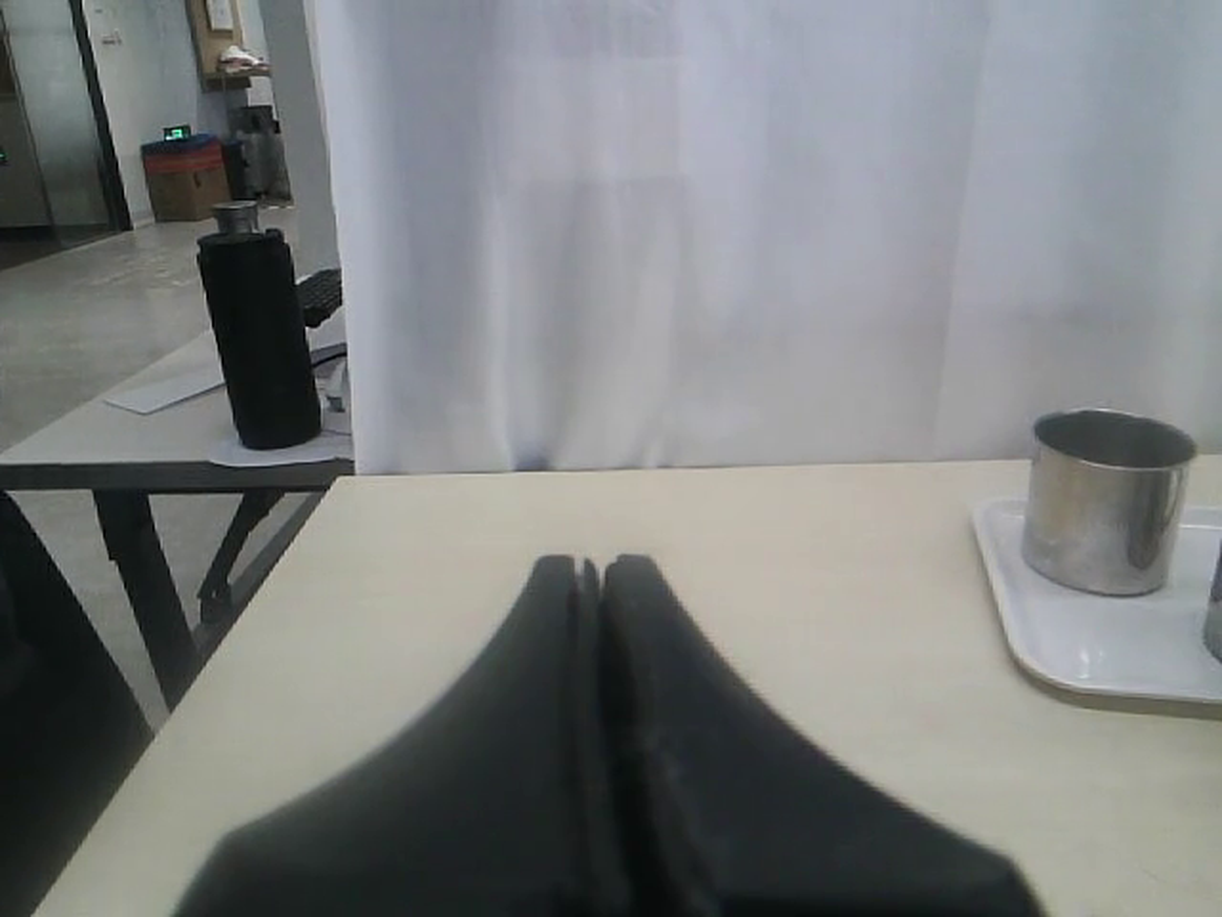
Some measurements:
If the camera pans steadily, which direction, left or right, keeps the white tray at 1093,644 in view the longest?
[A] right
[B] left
[A]
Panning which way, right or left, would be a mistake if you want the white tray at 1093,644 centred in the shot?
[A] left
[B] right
[A]
